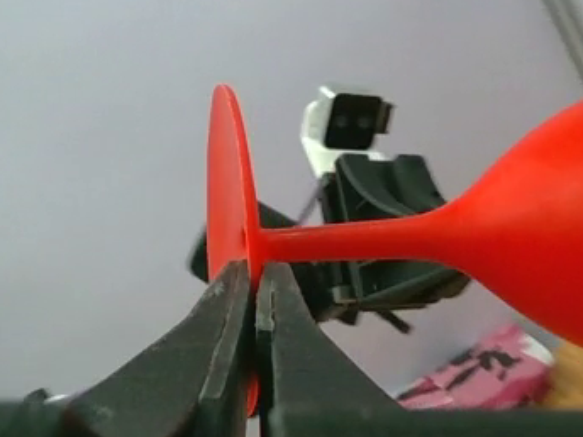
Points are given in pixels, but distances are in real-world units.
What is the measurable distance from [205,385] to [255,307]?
0.113 ft

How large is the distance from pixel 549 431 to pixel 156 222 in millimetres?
890

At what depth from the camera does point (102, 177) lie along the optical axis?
0.877m

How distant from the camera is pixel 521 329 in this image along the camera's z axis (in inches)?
40.51

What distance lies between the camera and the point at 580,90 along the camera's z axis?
1.034 meters

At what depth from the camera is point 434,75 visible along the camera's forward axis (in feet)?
3.183

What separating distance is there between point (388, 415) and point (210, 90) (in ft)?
2.893

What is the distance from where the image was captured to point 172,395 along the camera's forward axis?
0.262 feet

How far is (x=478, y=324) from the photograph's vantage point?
1061 millimetres

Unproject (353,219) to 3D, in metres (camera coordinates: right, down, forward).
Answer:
(0.039, 0.000, 0.465)

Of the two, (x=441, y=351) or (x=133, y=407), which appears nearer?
(x=133, y=407)

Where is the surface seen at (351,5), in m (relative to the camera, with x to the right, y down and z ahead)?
(0.077, -0.273, 0.922)

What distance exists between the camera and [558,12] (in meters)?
0.991

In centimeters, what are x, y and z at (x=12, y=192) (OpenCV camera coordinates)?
(-32.8, -3.1, 85.3)

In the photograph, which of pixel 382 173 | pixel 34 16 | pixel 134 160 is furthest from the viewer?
pixel 134 160

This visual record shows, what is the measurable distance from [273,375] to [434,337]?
0.991 m

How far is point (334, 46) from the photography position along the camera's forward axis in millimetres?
925

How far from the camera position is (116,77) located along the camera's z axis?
0.860 meters

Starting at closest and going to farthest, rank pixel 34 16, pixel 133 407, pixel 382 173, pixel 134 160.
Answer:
pixel 133 407
pixel 382 173
pixel 34 16
pixel 134 160

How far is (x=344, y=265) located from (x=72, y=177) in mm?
499

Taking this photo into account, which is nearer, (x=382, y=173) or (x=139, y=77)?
(x=382, y=173)

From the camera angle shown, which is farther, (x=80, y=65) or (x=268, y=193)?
(x=268, y=193)

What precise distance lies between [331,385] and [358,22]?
0.890 metres
